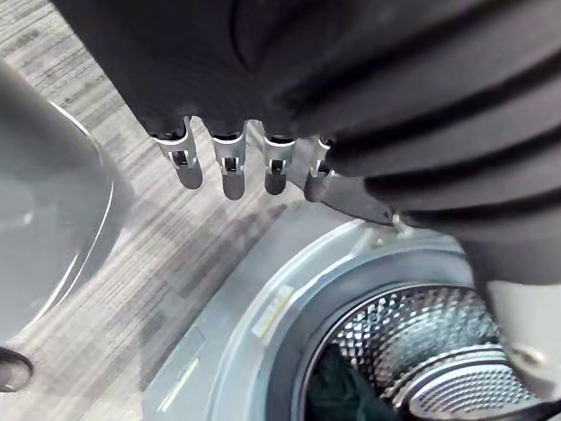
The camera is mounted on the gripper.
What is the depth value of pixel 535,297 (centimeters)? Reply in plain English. From the lens, pixel 535,297 is about 9.5 cm away.
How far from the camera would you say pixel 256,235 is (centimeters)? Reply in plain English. The z-distance from the camera to pixel 256,235 is 65.7 cm.
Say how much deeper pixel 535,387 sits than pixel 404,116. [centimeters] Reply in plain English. Depth-wise, pixel 535,387 exceeds pixel 404,116 by 6.6 cm.
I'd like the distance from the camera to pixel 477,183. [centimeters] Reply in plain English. Pixel 477,183 has a depth from the camera of 6.2 cm.
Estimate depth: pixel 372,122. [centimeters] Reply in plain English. Seen from the camera, pixel 372,122 lies at a depth of 6.2 cm.
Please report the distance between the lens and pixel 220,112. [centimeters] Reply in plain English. Measured from the camera, pixel 220,112 is 9.1 cm away.
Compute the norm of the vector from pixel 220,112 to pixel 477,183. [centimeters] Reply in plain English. Pixel 477,183 lies at a distance from pixel 220,112 of about 7.6 cm.
